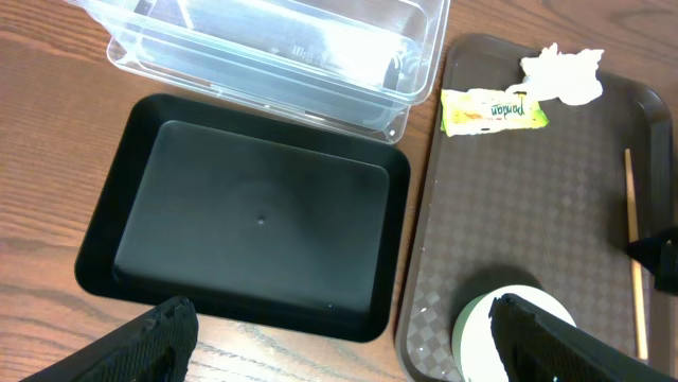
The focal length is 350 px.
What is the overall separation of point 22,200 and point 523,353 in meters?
0.421

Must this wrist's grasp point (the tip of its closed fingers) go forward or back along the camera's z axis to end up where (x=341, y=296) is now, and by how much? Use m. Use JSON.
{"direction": "forward", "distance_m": 0.243}

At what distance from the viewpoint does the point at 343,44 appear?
15.65 inches

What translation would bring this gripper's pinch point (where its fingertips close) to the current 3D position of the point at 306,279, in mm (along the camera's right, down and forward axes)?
(-34, 52, 243)

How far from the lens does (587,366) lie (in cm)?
6.0

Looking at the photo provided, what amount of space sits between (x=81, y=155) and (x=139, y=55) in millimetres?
116

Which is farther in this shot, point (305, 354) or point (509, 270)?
point (509, 270)

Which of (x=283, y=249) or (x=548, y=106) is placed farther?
(x=548, y=106)

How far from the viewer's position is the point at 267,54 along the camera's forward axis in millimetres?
287

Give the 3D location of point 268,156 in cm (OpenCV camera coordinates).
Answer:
(-7.7, -3.7, 36.0)

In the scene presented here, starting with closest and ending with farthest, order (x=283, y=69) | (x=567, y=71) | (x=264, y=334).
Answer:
1. (x=283, y=69)
2. (x=264, y=334)
3. (x=567, y=71)

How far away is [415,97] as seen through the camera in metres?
0.288

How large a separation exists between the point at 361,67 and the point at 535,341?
0.366m

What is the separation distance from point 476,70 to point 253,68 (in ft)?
0.896

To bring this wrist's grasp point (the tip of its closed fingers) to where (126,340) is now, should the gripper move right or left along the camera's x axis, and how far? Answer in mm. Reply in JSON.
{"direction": "left", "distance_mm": 42}

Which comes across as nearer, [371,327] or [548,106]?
[371,327]

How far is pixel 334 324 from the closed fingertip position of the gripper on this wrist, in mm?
254

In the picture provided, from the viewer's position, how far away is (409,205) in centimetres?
37.0

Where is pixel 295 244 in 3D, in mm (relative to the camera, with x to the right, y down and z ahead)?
(-47, 52, 344)

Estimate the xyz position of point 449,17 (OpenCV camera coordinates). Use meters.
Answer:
(0.137, -0.222, 0.437)

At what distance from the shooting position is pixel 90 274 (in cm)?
29.4

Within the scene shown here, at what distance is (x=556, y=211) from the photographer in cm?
39.3

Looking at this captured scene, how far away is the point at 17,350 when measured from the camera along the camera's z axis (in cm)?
29.4

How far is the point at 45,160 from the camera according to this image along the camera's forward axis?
0.331 metres

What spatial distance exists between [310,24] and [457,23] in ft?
0.618

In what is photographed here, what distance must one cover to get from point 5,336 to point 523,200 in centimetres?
52.0

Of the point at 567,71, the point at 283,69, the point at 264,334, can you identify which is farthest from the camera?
the point at 567,71
